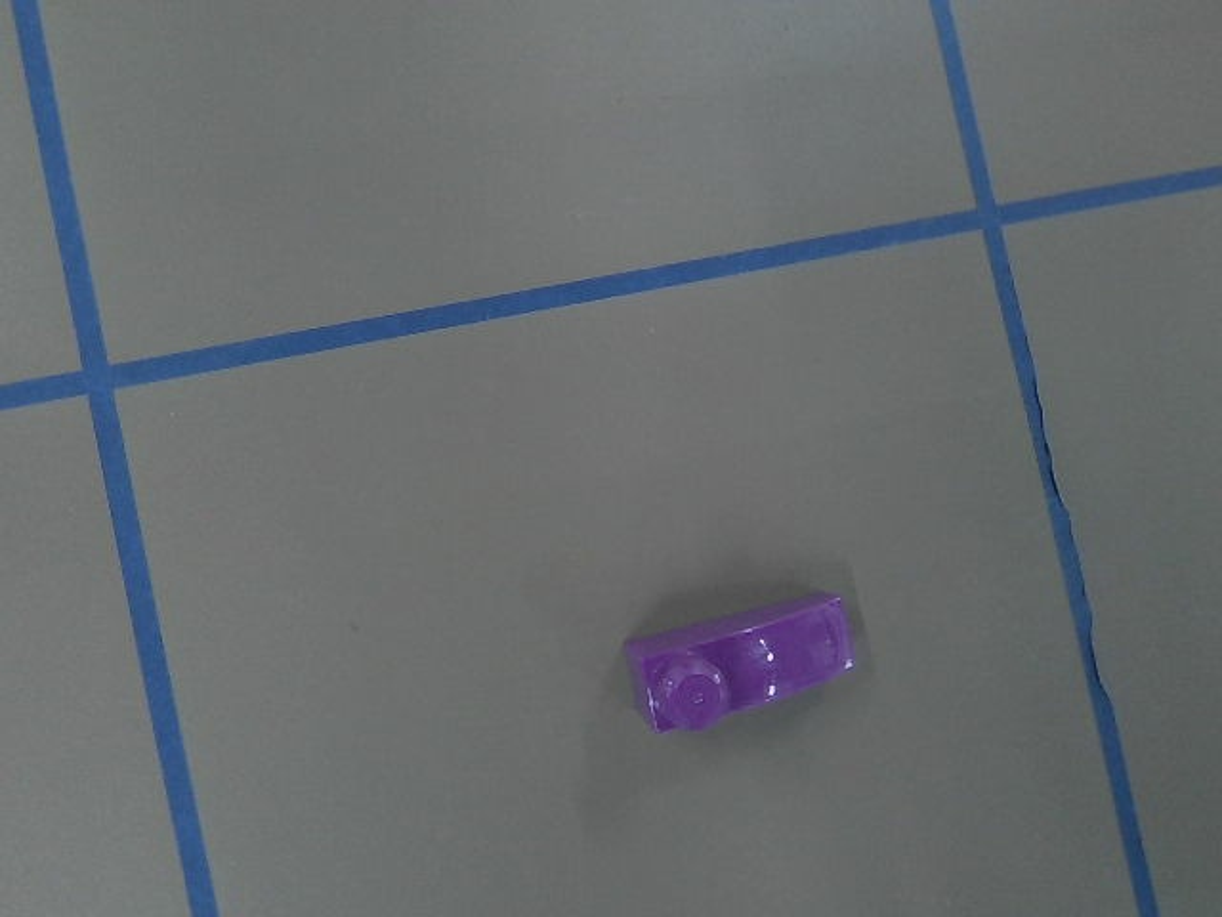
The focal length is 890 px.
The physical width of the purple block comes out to 37 mm.
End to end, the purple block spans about 93 mm.
